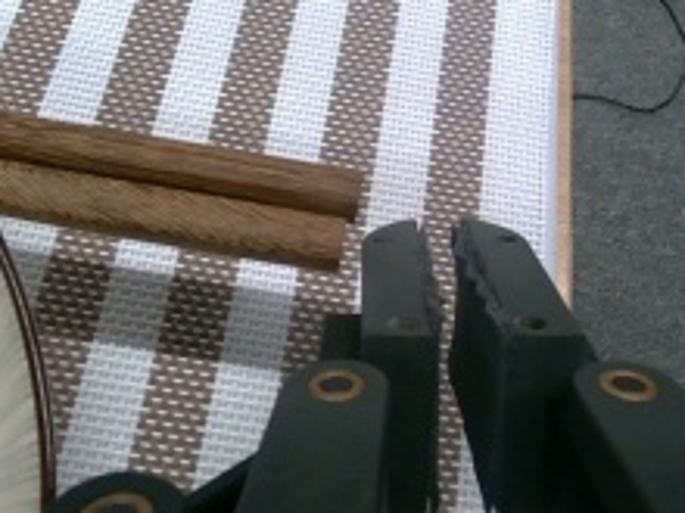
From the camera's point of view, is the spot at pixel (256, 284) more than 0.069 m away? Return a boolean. true
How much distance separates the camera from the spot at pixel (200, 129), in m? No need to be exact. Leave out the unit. 0.14
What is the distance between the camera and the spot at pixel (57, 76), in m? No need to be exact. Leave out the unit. 0.14
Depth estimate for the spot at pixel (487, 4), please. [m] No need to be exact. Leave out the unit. 0.16
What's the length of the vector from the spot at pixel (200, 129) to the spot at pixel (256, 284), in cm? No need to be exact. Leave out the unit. 4
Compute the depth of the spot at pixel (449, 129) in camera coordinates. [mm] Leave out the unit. 145
